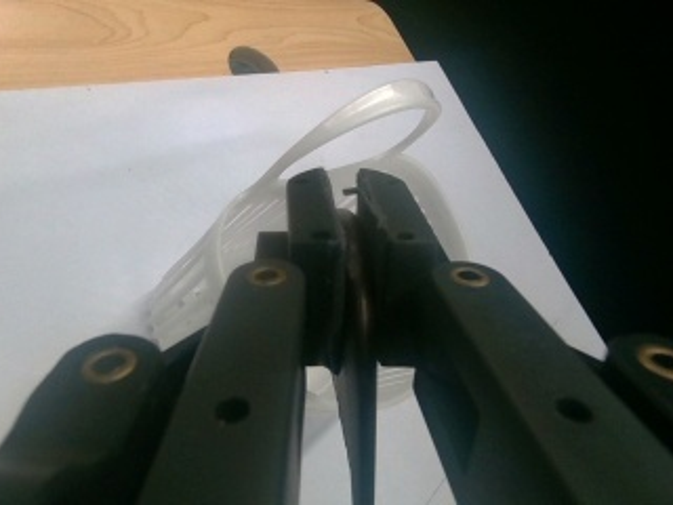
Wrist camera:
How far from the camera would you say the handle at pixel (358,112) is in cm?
Roughly 14.4 cm.
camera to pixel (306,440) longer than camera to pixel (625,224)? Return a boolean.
False
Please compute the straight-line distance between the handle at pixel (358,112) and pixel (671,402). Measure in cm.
That's roughly 11.1 cm.
